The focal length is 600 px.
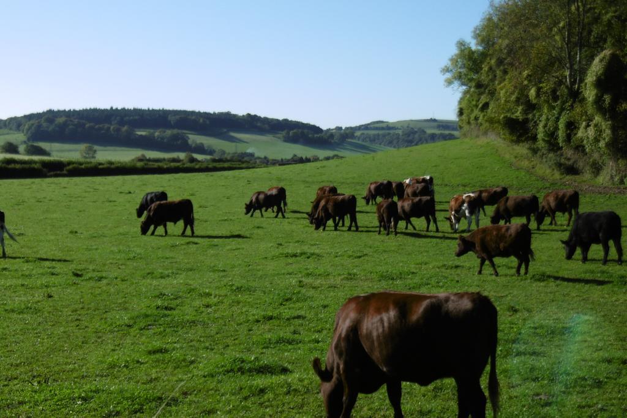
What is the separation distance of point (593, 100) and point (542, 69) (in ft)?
29.2

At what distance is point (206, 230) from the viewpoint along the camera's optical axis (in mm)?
27625

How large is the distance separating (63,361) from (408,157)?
169 feet

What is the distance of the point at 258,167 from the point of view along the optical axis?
7150 centimetres

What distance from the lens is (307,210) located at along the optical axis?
1369 inches

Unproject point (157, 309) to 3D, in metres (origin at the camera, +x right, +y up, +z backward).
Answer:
(-3.35, -2.15, -12.92)

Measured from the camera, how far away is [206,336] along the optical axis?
11.2 metres

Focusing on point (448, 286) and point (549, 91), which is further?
point (549, 91)

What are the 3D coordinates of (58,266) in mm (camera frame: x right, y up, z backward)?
(-7653, -1727, -18109)

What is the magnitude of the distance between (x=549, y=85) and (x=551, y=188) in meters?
8.72

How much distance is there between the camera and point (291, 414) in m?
7.62

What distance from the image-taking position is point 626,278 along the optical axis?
51.2ft

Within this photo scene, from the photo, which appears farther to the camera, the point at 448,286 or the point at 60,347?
the point at 448,286

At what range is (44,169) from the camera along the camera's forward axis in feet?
196

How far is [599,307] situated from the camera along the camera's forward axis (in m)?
12.7

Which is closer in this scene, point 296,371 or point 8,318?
point 296,371

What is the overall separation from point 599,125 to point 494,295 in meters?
27.8

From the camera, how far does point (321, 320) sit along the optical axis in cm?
1198

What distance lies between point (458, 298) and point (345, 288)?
8.87 metres

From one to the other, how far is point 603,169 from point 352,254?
26.4 meters

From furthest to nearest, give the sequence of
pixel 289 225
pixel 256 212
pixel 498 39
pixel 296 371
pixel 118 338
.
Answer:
pixel 498 39
pixel 256 212
pixel 289 225
pixel 118 338
pixel 296 371

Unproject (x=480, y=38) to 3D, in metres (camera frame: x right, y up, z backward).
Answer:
(18.08, 18.44, -65.38)

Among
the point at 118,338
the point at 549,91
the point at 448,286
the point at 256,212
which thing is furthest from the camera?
the point at 549,91
